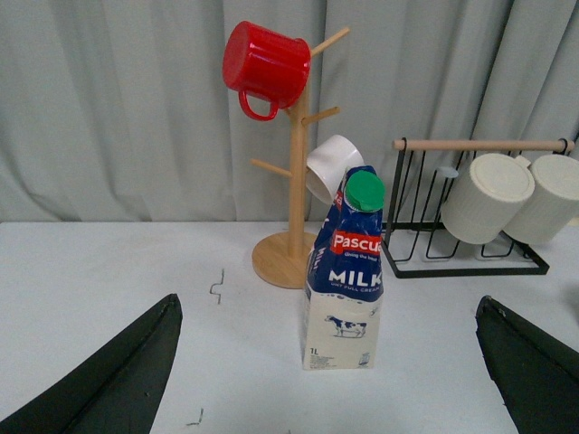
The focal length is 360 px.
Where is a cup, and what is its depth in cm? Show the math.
Pixel: (266, 63)
Endpoints: (249, 116), (276, 33)
Size in the image = sqrt((276 - 249)**2 + (116 - 33)**2) = 87 px
Physical size ~ 8.4 cm
Depth = focal length * physical size / size in the image = 360 * 8.4 / 87 = 34.8 cm
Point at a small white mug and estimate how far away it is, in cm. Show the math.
Pixel: (487, 194)
Endpoints: (453, 234), (520, 156)
Size in the image = sqrt((520 - 453)**2 + (234 - 156)**2) = 103 px
Physical size ~ 12.6 cm
Depth = focal length * physical size / size in the image = 360 * 12.6 / 103 = 44.0 cm
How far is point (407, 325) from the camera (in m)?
0.433
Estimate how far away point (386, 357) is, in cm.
39.4
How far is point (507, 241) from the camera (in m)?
0.568
